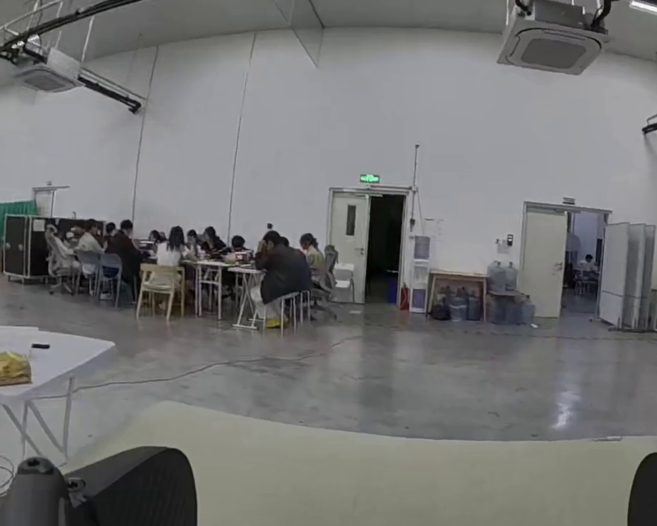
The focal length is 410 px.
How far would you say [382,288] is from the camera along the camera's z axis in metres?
7.79

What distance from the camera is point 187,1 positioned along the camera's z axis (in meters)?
6.41

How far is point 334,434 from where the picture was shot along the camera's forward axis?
136.5cm

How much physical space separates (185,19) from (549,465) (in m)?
8.96

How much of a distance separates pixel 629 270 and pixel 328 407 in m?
5.66

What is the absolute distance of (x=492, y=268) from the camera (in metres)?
6.58

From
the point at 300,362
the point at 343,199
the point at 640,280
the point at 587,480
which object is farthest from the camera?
the point at 343,199

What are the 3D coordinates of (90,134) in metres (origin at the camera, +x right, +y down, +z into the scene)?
(-5.760, -2.938, 8.527)

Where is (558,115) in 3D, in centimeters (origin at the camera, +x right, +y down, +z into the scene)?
(423.8, -285.0, 651.6)

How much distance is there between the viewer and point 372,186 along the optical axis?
729.4 cm

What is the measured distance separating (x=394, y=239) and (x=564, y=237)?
3233mm

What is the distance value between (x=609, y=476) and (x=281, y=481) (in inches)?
38.54

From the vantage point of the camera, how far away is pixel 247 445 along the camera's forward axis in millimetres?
1253

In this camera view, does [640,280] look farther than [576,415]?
Yes

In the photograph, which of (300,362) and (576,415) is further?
(300,362)

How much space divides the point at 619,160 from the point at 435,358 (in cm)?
570.3

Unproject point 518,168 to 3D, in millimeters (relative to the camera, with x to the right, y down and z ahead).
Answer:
(3414, -1751, 6743)

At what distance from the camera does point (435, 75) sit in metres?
7.00

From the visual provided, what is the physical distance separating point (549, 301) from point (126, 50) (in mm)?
10772

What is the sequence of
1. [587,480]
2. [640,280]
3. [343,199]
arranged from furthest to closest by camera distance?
1. [343,199]
2. [640,280]
3. [587,480]

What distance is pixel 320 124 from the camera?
7.47 metres

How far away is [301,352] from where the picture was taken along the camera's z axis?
423.3 centimetres
